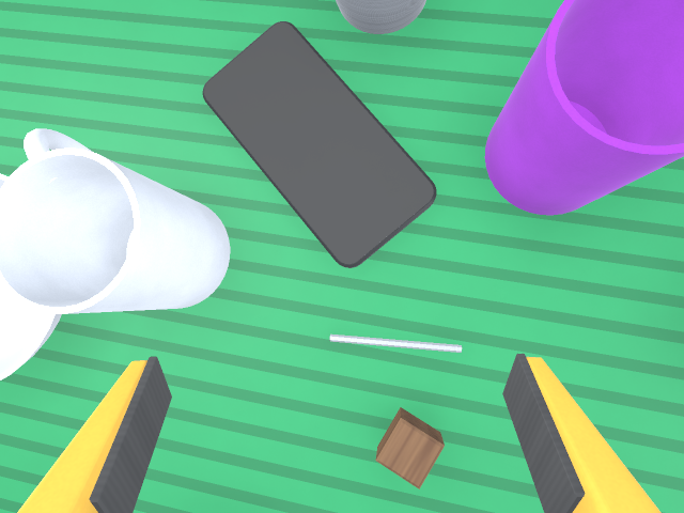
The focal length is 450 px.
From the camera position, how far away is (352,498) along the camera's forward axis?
261mm

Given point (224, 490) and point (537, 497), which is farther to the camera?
point (224, 490)

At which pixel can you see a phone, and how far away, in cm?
[319, 144], 27.4 cm

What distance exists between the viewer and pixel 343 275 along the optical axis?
0.896 feet

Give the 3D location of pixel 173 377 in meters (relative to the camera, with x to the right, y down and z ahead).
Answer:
(-0.105, 0.076, 0.280)

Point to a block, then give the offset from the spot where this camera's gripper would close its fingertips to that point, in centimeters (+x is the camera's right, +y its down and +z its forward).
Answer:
(409, 448), offset (3.7, 6.9, 11.6)

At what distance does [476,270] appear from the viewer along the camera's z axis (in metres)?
0.26

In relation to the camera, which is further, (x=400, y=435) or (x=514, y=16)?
(x=514, y=16)

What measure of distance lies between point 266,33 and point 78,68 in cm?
13.6

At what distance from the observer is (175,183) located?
0.958ft

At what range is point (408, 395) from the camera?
10.31 inches

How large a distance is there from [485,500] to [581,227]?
165mm

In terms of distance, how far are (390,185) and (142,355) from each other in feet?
0.62

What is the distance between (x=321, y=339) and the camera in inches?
10.68

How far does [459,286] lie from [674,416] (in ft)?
0.44

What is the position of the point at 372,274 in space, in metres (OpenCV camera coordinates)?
(0.018, 0.011, 0.271)

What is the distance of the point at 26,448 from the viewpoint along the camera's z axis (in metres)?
0.29

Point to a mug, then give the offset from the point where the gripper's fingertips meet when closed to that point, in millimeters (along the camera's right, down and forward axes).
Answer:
(92, 233), offset (-140, -44, 137)

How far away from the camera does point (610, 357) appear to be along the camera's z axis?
25.1cm

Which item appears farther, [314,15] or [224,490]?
[314,15]
